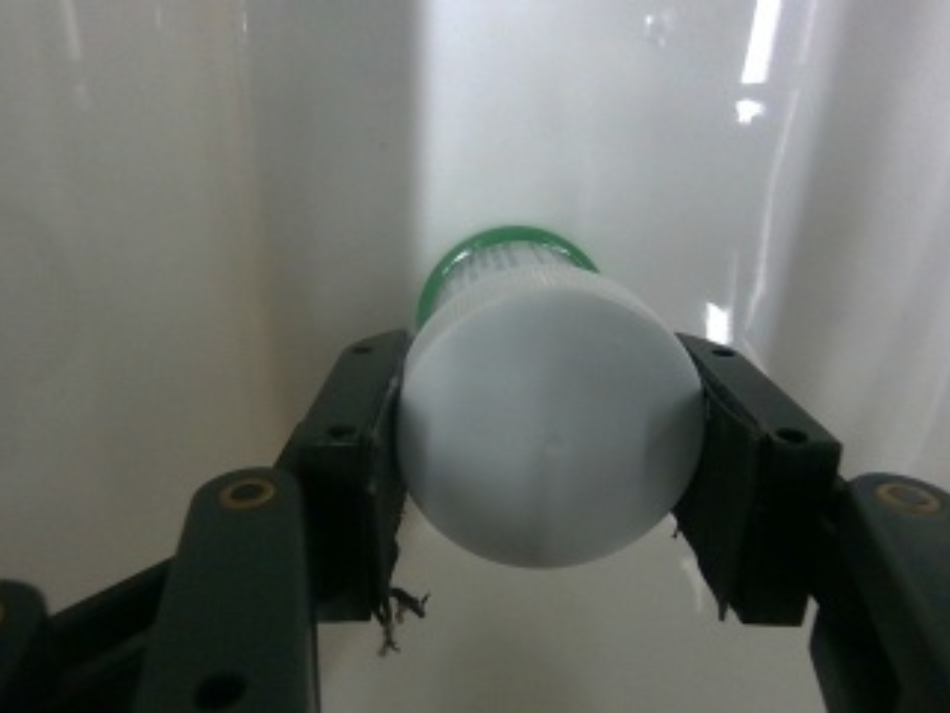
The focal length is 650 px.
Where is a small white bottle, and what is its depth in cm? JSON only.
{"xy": [553, 408], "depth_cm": 8.0}
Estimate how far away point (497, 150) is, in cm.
12.7
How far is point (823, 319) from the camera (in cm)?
14.2
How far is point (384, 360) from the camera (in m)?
0.093
